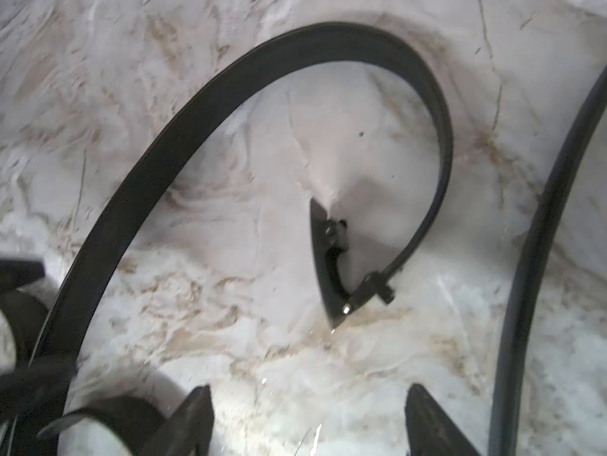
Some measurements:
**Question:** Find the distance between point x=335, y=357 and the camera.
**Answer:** 20.2 centimeters.

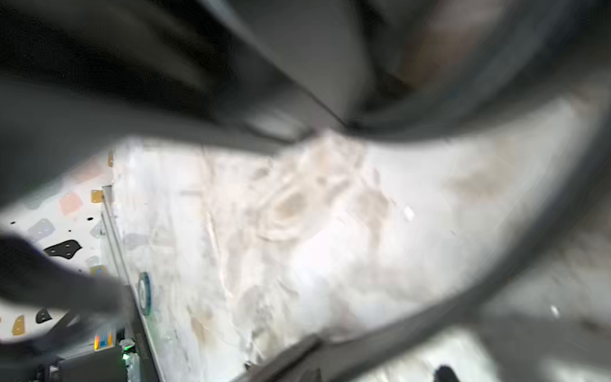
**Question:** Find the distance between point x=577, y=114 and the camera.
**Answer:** 7.4 centimeters.

